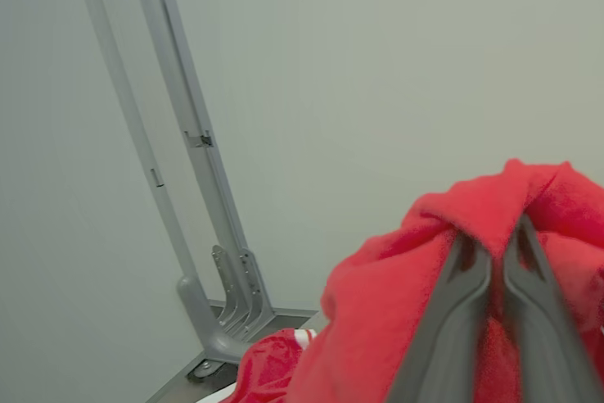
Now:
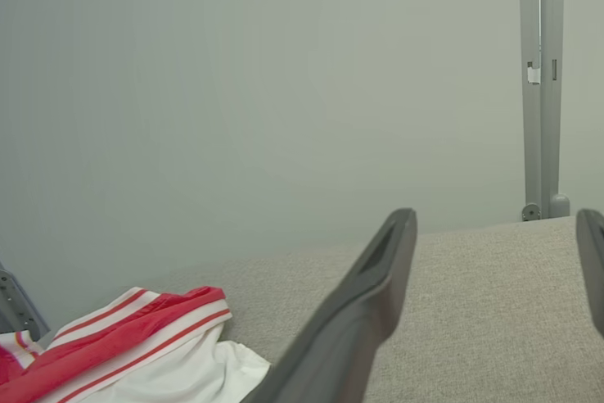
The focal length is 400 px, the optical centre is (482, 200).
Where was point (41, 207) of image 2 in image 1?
[278, 205]
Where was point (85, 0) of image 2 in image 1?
[342, 44]
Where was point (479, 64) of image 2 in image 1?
out of view
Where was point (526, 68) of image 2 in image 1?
out of view
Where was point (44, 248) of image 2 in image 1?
[274, 238]
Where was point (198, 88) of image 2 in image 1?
[416, 121]
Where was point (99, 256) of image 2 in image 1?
[313, 251]
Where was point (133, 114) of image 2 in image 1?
[362, 139]
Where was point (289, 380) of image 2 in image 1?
on the gripper
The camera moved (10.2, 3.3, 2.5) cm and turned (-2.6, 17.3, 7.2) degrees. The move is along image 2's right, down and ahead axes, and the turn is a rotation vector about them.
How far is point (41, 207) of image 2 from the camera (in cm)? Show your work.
Match in image 1: (278, 205)
Lens distortion: too large to triangulate
Depth by eye ≈ 64.3 cm
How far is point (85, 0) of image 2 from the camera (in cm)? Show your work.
Match in image 1: (342, 44)
Lens distortion: too large to triangulate
Depth by eye ≈ 53.5 cm
